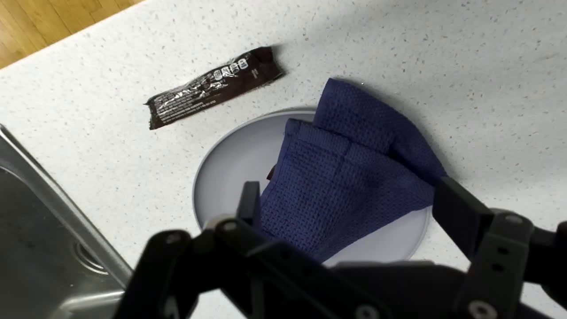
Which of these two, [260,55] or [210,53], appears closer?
[260,55]

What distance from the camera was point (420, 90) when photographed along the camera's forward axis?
0.967 ft

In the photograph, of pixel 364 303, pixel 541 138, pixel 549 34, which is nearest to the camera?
pixel 364 303

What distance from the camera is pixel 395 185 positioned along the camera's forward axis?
313mm

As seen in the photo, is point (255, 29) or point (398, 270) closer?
point (398, 270)

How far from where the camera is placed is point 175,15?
28.4 cm

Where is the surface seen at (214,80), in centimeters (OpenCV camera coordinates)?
(-6.3, -6.6, 28.5)

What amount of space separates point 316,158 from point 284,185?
1.63 inches

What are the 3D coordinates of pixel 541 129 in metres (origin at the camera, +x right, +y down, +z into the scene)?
(0.237, -0.025, 0.300)

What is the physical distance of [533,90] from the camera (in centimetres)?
28.3

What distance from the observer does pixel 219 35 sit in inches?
11.37

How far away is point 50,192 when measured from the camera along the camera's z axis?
415mm

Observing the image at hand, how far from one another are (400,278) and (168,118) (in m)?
0.27

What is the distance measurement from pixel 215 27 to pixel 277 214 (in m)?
0.18

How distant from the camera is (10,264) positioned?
2.274ft

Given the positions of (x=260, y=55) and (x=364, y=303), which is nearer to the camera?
(x=364, y=303)

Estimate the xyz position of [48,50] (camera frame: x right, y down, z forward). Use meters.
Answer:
(-0.231, -0.103, 0.315)

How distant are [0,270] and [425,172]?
86.2 cm

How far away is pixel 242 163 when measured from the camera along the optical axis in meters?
0.35

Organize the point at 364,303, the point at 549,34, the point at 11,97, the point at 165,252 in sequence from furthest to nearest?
the point at 11,97
the point at 549,34
the point at 165,252
the point at 364,303

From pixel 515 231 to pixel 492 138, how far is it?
24.6 centimetres

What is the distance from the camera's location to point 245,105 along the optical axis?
32.1cm

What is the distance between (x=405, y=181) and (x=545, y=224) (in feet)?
0.61
